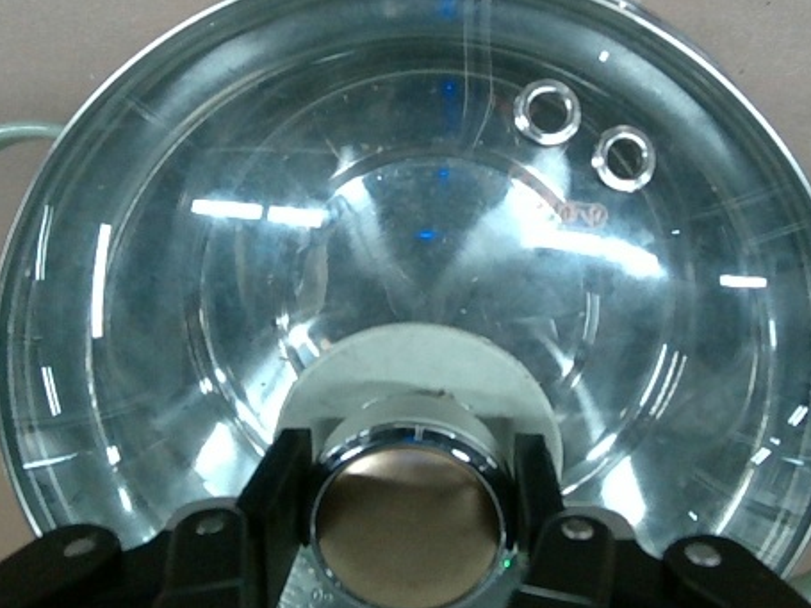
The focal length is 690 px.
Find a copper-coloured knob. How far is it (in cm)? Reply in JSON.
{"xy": [410, 525], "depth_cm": 13.6}
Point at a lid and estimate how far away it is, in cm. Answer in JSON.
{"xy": [414, 205], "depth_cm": 21.4}
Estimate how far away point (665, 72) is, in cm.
18.2
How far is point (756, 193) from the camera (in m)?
0.189
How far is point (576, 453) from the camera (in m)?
0.220
